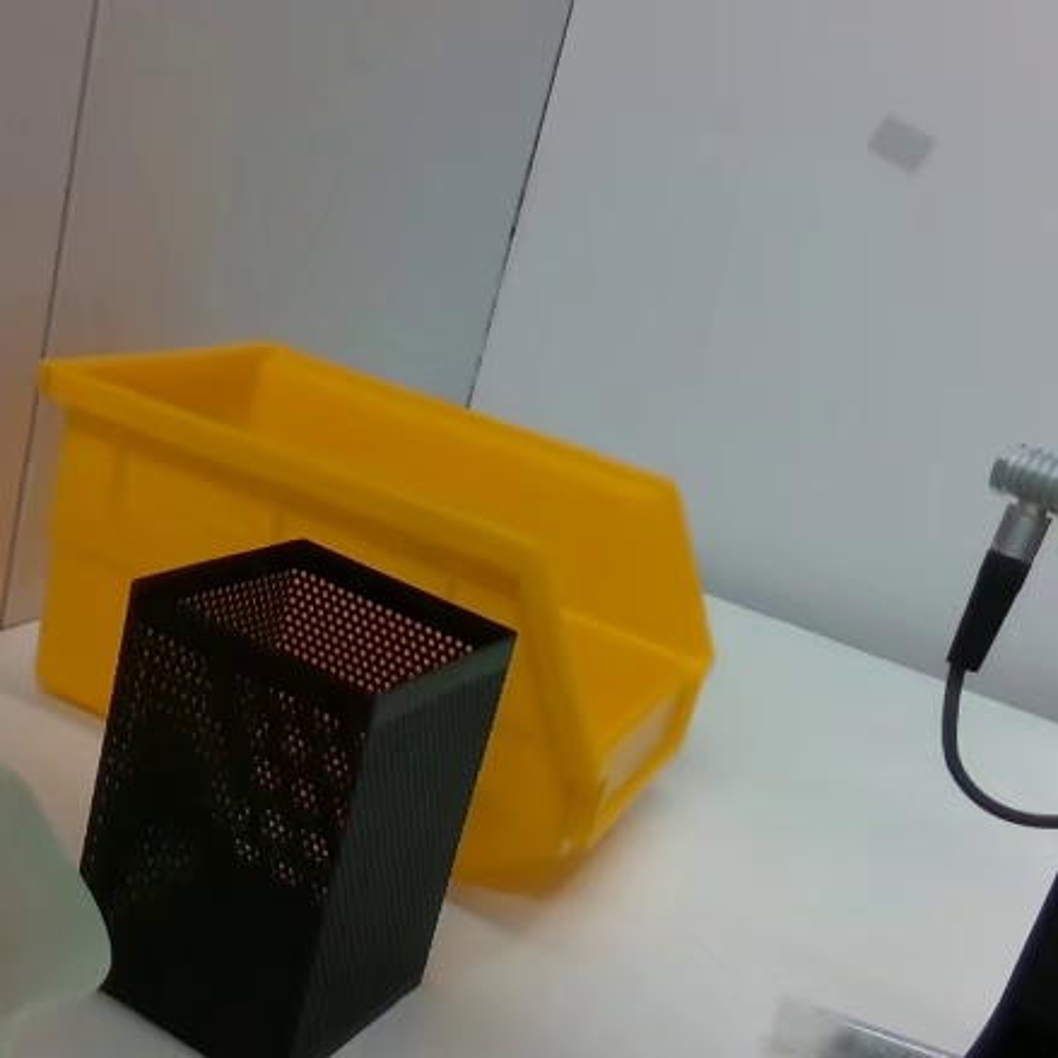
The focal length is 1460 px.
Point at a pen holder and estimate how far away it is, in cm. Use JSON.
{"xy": [287, 808], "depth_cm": 33.9}
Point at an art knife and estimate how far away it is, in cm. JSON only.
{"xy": [866, 1042], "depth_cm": 42.4}
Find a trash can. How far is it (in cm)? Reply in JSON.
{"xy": [396, 504], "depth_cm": 43.4}
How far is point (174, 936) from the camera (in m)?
0.362
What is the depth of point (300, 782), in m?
0.335
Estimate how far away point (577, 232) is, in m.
0.864
